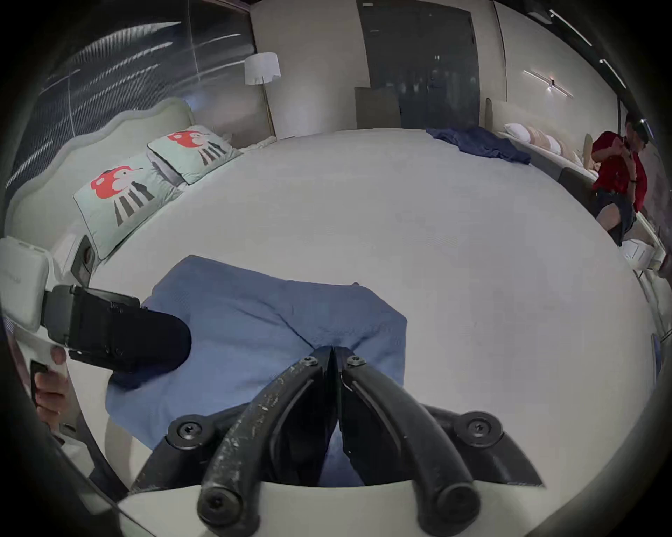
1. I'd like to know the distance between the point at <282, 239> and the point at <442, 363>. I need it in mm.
209 millimetres.
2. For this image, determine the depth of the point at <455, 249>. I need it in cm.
18.3 centimetres.
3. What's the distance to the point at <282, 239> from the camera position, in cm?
23.6 centimetres.
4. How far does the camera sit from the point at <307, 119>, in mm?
2059 millimetres.
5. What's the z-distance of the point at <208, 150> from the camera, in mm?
764 millimetres.
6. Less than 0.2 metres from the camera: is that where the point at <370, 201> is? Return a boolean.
False
